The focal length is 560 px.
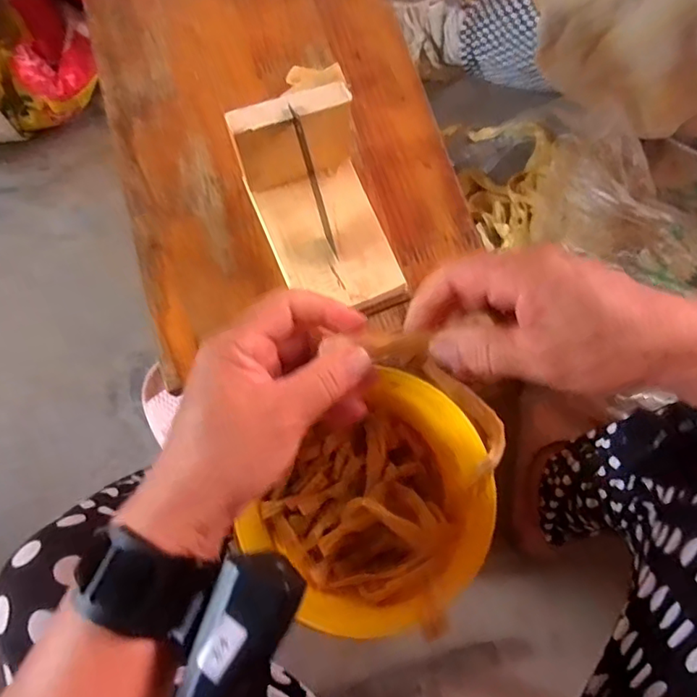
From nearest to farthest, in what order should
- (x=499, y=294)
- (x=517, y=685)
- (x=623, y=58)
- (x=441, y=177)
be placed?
(x=499, y=294), (x=441, y=177), (x=623, y=58), (x=517, y=685)

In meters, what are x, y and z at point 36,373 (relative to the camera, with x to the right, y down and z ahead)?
(-0.467, 0.038, 0.843)

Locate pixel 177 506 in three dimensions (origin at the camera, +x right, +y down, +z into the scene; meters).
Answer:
(-0.072, 0.066, 0.237)

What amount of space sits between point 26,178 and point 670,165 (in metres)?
0.922

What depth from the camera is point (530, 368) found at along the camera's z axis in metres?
0.253

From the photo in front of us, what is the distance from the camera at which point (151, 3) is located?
44.8 cm

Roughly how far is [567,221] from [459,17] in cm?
34.4

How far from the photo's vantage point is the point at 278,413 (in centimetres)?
25.0

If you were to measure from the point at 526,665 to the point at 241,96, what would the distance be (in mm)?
740

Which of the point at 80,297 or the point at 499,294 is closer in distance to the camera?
the point at 499,294

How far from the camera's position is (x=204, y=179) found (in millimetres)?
413

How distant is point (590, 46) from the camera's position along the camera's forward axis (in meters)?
0.636

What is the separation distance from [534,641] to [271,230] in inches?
25.74

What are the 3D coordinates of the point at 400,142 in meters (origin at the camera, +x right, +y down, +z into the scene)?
(0.040, -0.156, 0.427)

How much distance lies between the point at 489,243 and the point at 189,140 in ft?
1.758

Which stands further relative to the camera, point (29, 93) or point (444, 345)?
point (29, 93)

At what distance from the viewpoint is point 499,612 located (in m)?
0.752

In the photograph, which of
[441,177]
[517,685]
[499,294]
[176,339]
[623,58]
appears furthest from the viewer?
[517,685]

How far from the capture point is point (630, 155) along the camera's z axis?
0.681 m

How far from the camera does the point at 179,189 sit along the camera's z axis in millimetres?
411

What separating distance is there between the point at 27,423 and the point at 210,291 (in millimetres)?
588

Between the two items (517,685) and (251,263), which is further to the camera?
(517,685)

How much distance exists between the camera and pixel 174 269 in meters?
0.398
